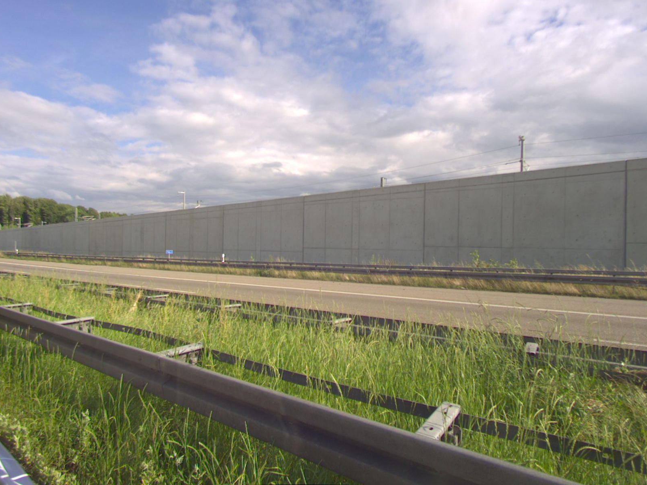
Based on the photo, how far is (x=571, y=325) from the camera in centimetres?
884

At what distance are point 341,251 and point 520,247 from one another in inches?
461

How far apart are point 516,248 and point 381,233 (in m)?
8.38

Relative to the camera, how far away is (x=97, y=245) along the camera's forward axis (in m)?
54.1

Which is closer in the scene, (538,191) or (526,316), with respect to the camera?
(526,316)

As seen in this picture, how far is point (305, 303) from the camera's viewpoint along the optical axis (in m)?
12.0

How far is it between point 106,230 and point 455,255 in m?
46.4

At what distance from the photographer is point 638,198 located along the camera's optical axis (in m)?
19.4

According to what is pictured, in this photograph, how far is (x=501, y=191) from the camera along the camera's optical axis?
2297cm

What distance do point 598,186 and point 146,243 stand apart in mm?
42843

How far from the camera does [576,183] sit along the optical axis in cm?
2084

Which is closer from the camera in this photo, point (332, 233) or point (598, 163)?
point (598, 163)

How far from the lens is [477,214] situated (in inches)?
933

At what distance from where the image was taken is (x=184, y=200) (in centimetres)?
7828

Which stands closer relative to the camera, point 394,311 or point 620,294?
point 394,311

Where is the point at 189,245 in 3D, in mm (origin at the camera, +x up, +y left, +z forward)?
(-346, 13825, 40968)

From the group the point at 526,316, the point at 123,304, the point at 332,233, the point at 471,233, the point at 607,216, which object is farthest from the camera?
the point at 332,233

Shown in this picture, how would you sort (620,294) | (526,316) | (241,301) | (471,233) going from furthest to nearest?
(471,233) > (620,294) > (241,301) > (526,316)

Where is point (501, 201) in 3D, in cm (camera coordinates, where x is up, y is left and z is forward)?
(225, -990, 2297)

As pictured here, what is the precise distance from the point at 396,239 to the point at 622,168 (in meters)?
12.2

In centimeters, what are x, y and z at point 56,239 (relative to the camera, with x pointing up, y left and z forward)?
(39, 4295, 6314)

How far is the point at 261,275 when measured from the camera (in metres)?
25.5

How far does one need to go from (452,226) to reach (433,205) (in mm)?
1747
